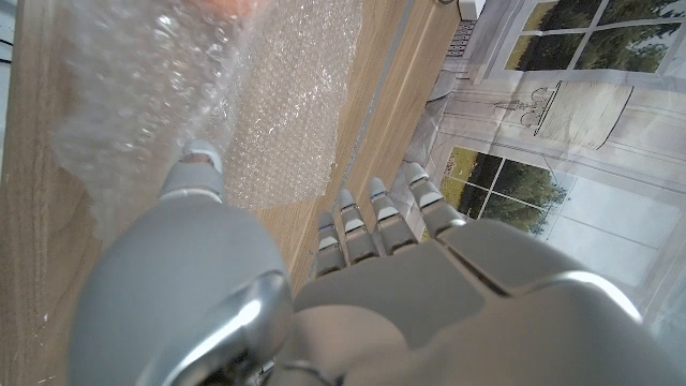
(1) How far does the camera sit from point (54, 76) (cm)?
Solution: 19.2 cm
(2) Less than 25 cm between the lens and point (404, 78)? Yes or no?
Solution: no
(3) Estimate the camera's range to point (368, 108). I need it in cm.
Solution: 51.7 cm
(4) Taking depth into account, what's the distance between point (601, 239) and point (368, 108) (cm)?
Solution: 52.2 cm
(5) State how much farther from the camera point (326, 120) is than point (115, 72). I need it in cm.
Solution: 22.0 cm
